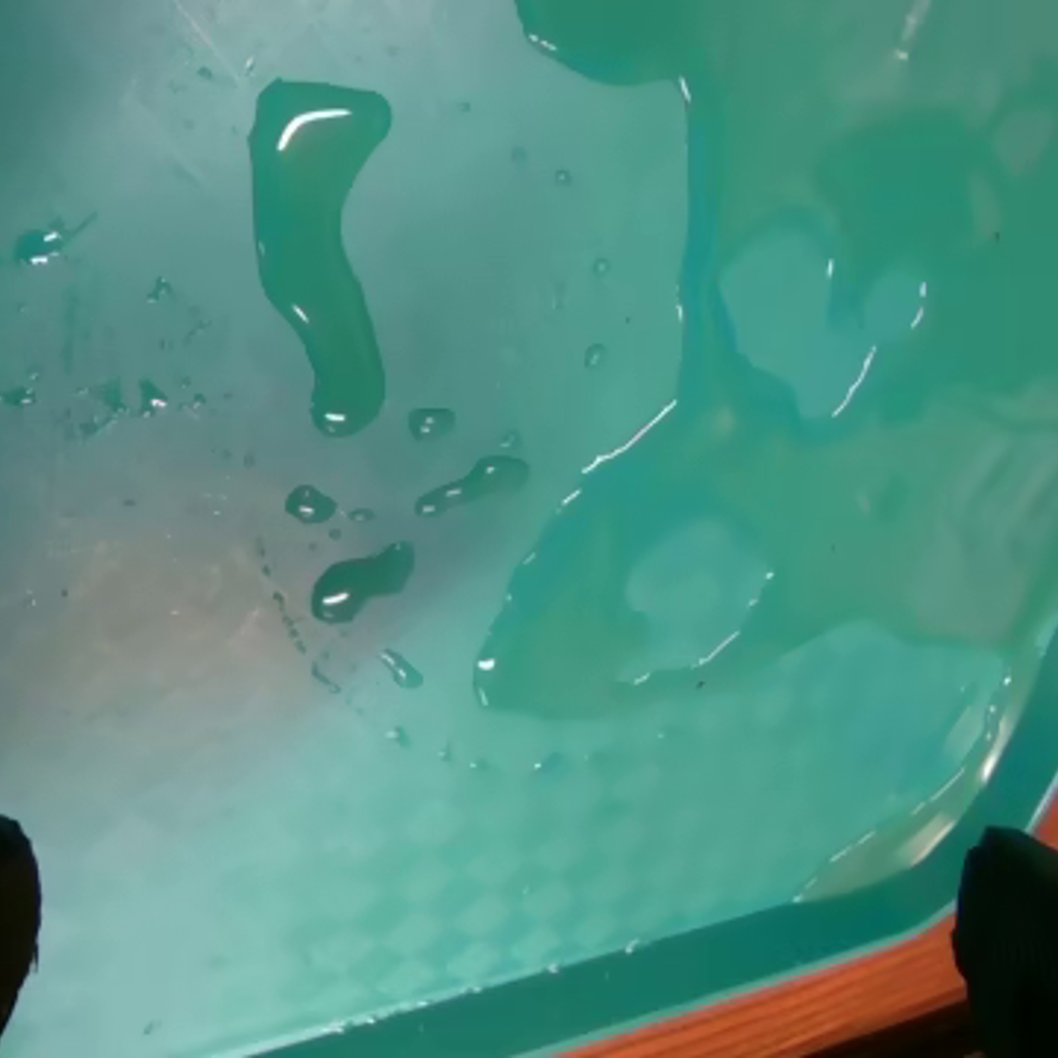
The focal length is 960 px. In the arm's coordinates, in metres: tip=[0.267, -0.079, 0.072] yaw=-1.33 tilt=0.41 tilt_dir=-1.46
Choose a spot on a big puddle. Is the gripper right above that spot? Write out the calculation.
Big puddle: pixel (980, 324)
Going straight down, the gripper lands at: (300, 509)
Error right in the picture ≈ 0.150 m
Error up in the picture ≈ 0.016 m
Picture right, in the arm's axes = (cos(yaw), sin(yaw)) = (cos(-1.33), sin(-1.33)) = (0.238, -0.971)
Picture up, in the arm's axes = (-sin(yaw), cos(yaw)) = (0.971, 0.238)
Move = error right × picture right + error up × picture up = 0.150 × (0.238, -0.971) + 0.016 × (0.971, 0.238) = (0.051, -0.142) m
Goal = tip + move = (0.267, -0.079) + (0.051, -0.142) = (0.318, -0.221) m
Length of the move = √(0.051² + (-0.142)²) = 0.151 m
Lined up (within 0.02 m)? 0.151 ≥ 0.02, so no
